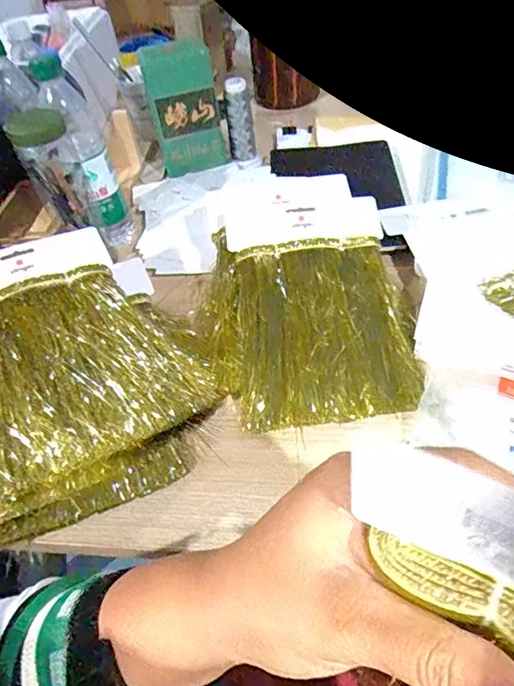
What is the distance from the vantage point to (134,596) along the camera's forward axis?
0.212 metres

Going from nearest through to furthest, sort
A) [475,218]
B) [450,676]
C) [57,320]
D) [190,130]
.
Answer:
[450,676]
[57,320]
[475,218]
[190,130]

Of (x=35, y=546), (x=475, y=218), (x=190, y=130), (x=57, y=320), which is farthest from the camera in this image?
(x=190, y=130)

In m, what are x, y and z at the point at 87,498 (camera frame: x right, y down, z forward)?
(-0.141, 0.129, 0.380)

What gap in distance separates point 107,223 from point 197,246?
0.407 feet

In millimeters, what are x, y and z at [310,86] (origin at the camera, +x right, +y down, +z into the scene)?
(105, -501, 896)

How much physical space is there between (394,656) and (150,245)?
21.13 inches

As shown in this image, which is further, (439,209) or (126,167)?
(126,167)

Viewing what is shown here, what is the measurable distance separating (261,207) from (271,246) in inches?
2.69

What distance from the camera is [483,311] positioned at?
44.6 centimetres

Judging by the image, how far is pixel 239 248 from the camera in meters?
0.473

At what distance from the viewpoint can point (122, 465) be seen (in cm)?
39.0

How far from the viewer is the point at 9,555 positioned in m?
0.372

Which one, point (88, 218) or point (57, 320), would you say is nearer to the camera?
point (57, 320)

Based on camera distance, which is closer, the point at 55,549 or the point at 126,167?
the point at 55,549

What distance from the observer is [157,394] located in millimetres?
410

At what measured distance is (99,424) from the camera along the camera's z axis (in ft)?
1.245

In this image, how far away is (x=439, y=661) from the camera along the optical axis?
0.444ft

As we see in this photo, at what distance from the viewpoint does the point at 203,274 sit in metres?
0.572

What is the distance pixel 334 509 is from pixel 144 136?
2.666ft

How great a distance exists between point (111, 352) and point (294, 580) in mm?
294

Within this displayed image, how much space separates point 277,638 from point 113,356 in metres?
0.299

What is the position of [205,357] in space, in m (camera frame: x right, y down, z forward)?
(-0.051, 0.015, 0.452)
